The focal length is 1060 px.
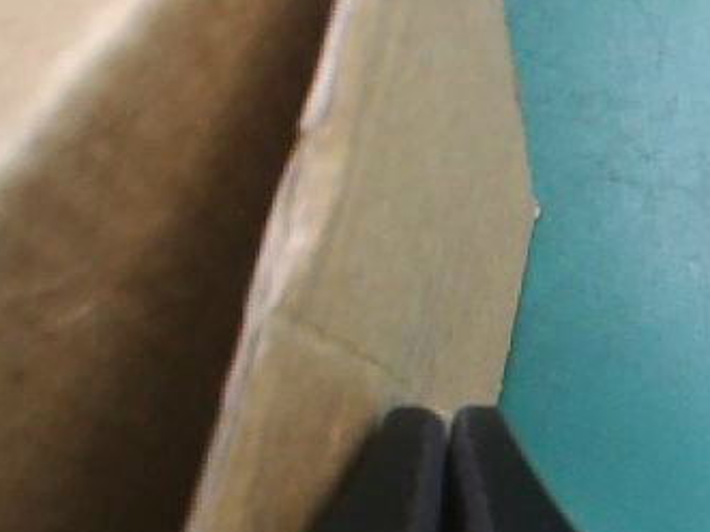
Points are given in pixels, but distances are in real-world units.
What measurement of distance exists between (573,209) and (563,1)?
52mm

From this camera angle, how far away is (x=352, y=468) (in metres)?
0.118

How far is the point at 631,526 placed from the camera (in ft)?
0.806

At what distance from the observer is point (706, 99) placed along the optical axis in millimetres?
247

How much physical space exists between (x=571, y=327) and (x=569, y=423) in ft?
0.075

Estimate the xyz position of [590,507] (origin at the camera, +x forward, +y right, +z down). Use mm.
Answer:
(249, 55, 56)

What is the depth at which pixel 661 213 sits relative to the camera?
0.248 m

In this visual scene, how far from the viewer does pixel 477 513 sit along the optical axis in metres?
0.094

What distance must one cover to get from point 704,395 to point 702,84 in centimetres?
7.4

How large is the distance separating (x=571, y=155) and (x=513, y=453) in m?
0.160

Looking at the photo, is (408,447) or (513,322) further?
(513,322)

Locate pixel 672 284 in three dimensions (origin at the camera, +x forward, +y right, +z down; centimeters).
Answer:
(24.7, 7.5, 0.4)

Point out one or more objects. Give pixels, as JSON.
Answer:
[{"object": "box", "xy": [31, 63]}]

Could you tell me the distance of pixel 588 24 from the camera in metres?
0.255

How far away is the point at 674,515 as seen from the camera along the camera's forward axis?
243mm

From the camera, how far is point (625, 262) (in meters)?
0.250
